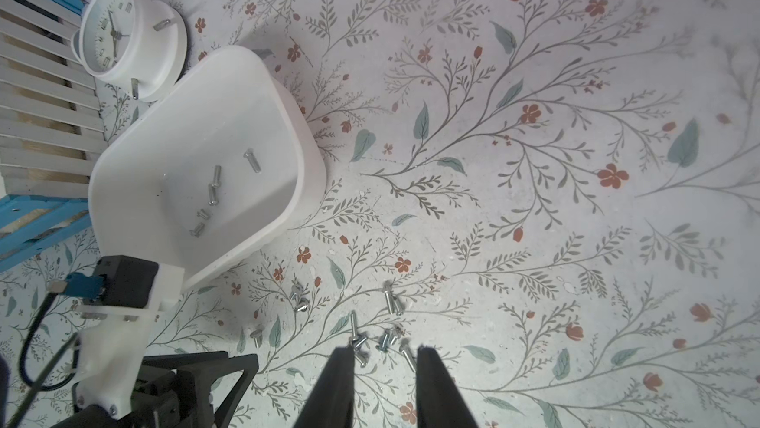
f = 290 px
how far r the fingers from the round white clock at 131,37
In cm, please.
approximately 40.1 centimeters
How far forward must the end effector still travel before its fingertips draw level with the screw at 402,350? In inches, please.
approximately 4.5 inches
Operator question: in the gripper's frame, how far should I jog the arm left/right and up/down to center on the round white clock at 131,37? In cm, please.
left by 27.0 centimeters, then up by 9.3 centimeters
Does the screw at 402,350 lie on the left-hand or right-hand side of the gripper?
right
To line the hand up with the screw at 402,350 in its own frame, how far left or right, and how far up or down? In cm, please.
right by 1.6 centimeters, then down by 14.1 centimeters
